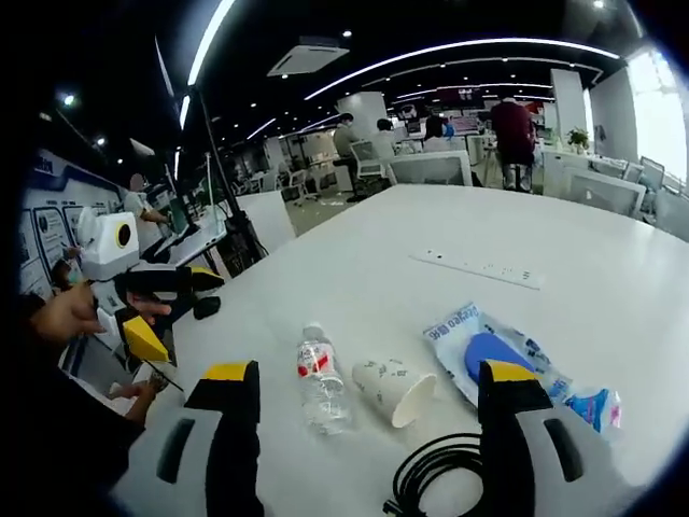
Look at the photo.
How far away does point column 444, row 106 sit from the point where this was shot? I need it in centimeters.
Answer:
253.8 cm.
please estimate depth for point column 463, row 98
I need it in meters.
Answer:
2.310 m.
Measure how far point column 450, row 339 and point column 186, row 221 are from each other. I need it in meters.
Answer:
1.891 m.
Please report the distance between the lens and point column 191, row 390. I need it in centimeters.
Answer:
30.6 cm.
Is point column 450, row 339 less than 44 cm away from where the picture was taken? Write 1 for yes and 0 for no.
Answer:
1
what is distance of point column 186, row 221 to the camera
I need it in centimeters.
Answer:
136.0 cm.
